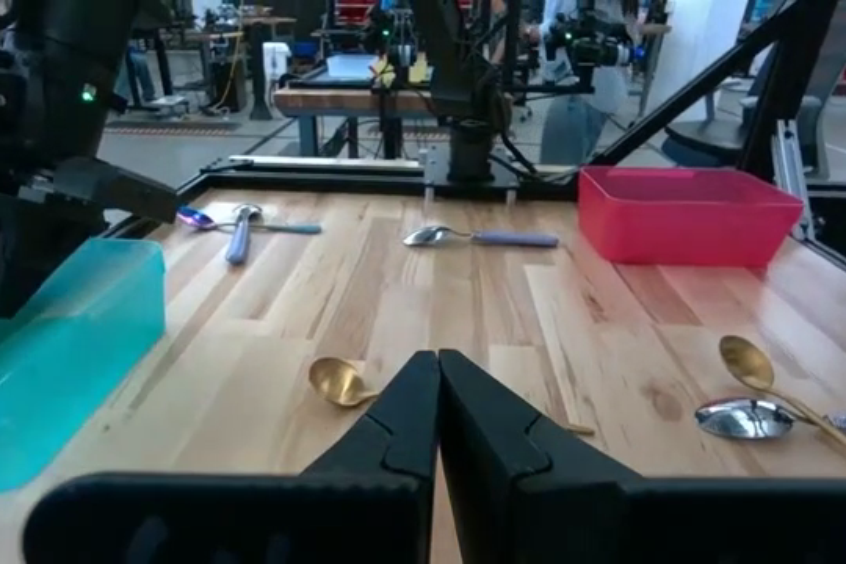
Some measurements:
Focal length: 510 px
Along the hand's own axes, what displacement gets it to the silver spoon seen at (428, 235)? 2.4 centimeters right, 8.1 centimeters down, 44.1 centimeters forward
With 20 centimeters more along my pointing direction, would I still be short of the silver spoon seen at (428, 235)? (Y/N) Y
